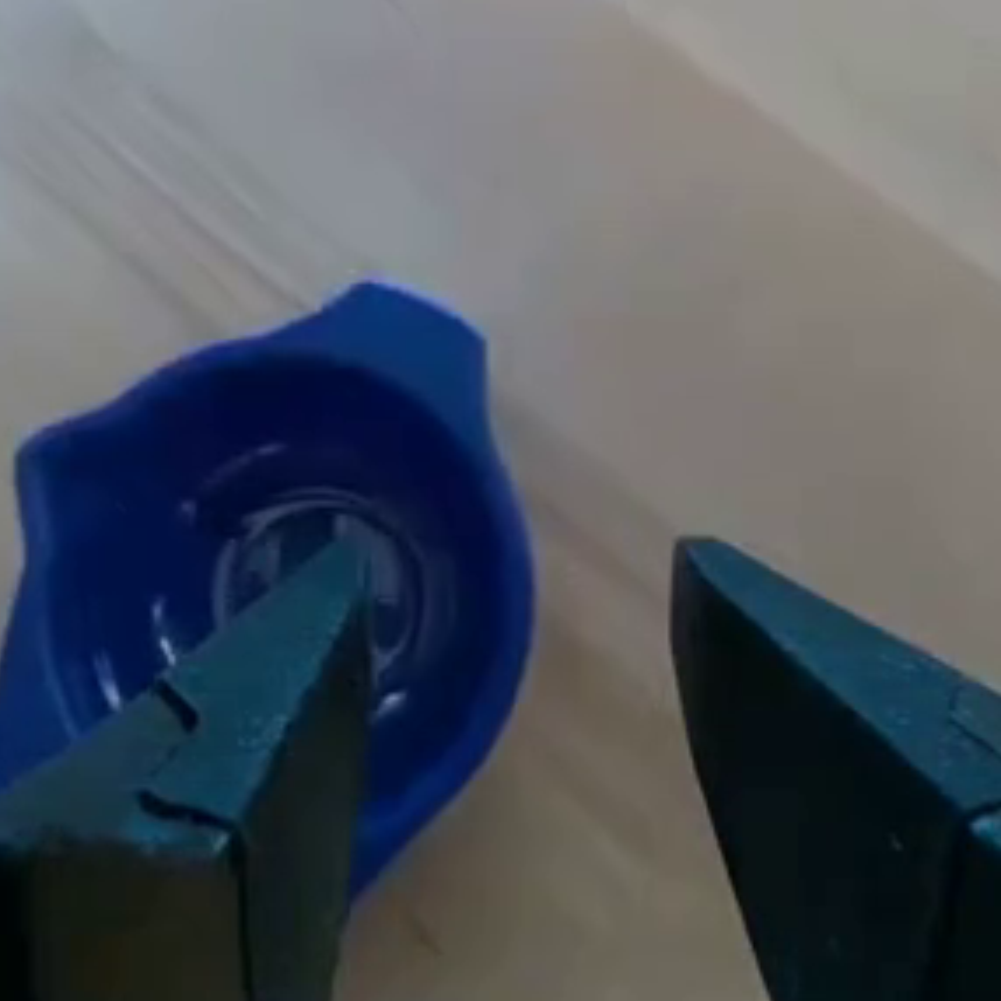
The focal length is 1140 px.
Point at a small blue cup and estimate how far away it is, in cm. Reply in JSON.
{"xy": [292, 442], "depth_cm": 13.0}
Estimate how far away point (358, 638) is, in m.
0.088
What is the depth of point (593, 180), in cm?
14.4
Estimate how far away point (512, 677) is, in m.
0.118
